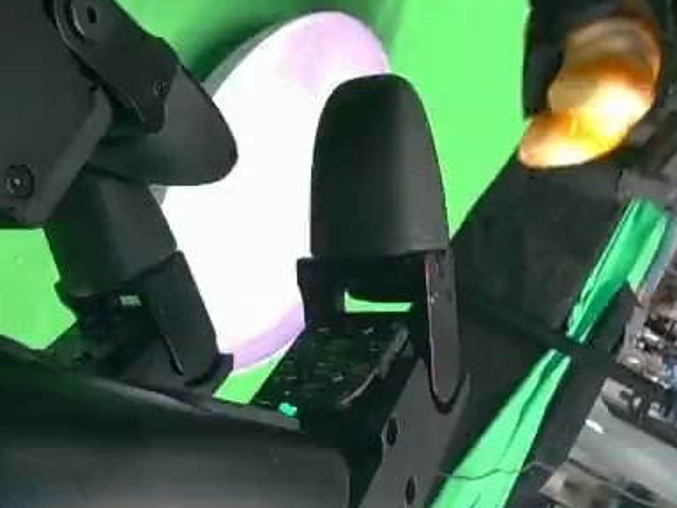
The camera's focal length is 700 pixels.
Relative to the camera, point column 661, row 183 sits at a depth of 23.0 cm.
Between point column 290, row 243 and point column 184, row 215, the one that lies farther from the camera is point column 290, row 243.
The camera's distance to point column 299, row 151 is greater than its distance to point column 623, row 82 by 12.2 cm.
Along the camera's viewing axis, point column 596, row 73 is 21.3 cm out.
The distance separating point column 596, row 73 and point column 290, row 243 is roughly 18.0 cm.
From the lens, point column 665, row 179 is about 22.9 cm away.
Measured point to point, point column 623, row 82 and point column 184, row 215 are 16.6 cm apart.
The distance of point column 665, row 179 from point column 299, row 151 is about 16.7 cm.
